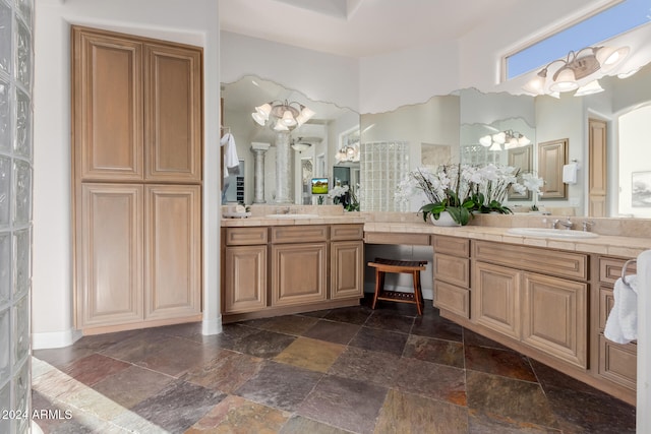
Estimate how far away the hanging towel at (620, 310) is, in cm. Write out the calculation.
Edge pixels: (620, 277), (620, 344)
True size ≈ 25.7 cm
Size in pixels = 344 - 277 = 67 px
Focal length ≈ 330 px
Depth = focal length · true size / size in pixels = 330 · 25.7 / 67 = 126.6 cm
